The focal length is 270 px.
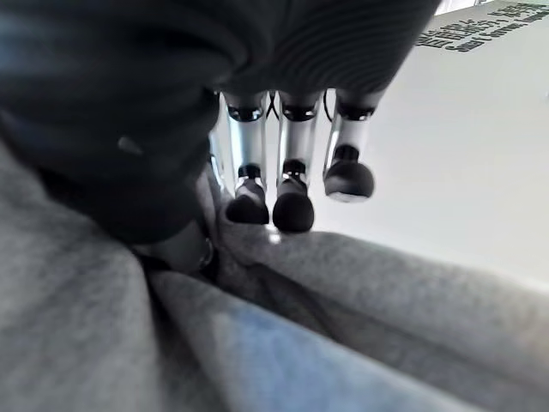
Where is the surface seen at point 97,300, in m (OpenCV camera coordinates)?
(-0.039, 0.019, 0.064)

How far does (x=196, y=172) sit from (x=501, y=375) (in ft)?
0.307

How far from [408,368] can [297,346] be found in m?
0.030

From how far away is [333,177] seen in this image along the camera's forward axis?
11.9 cm

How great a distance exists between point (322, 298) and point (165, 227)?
0.176 ft

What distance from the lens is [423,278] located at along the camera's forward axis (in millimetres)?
78

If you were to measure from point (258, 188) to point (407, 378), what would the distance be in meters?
0.099

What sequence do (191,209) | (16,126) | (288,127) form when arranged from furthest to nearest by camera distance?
1. (288,127)
2. (191,209)
3. (16,126)

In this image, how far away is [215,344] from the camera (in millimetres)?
70

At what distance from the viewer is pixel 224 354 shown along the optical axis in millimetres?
68

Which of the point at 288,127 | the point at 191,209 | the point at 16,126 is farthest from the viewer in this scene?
the point at 288,127

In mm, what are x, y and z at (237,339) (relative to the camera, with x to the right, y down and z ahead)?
(-6, 31, 70)

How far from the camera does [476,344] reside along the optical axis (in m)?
0.067

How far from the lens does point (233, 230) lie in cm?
10.6

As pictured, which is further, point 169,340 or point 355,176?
point 355,176

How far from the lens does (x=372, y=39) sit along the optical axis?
0.067 metres

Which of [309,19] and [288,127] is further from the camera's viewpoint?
[288,127]

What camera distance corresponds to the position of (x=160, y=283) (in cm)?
8.6

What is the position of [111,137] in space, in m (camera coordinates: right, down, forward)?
(-0.033, -0.018, 0.060)

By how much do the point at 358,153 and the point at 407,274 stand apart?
6.6 cm

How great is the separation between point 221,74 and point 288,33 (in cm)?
1.9

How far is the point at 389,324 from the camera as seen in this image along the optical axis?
76mm

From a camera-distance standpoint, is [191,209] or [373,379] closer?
[373,379]
